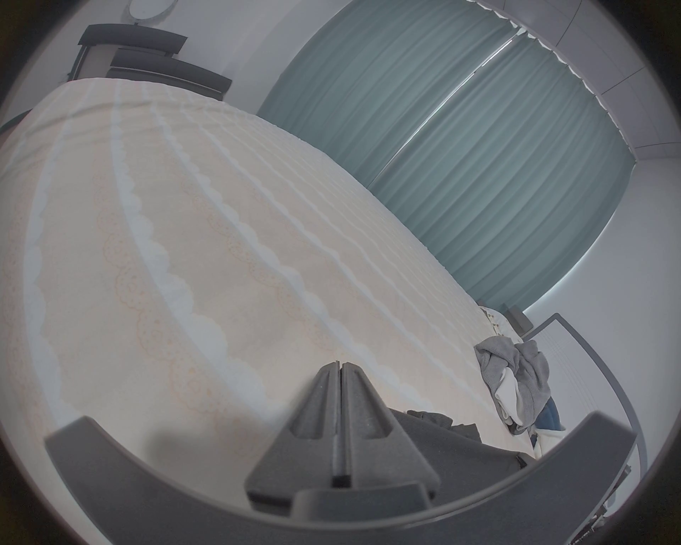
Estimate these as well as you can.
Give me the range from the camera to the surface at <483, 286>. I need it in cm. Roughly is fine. 128 centimetres
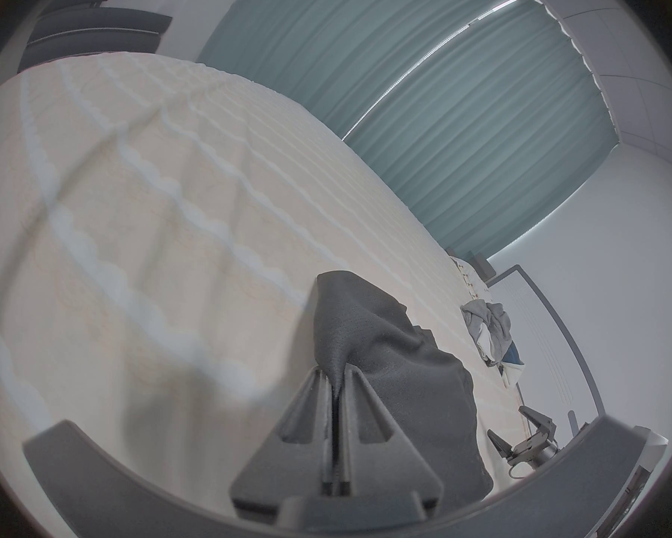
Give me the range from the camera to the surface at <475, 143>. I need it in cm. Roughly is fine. 112 centimetres
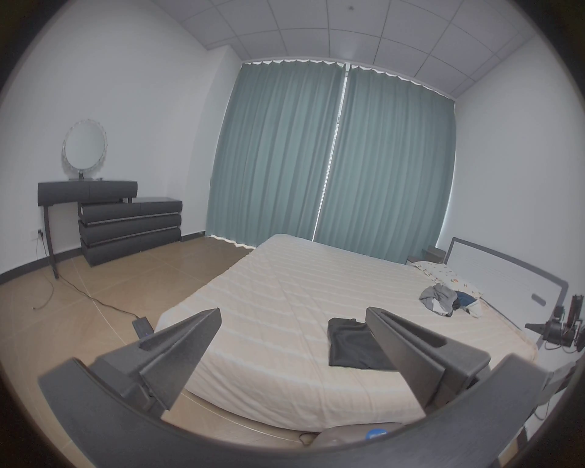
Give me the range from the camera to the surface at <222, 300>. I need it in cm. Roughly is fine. 51 centimetres
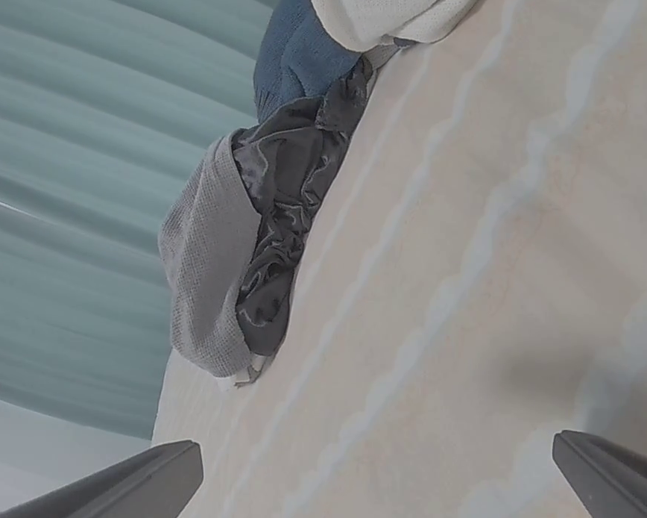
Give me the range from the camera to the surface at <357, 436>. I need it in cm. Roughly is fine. 19 centimetres
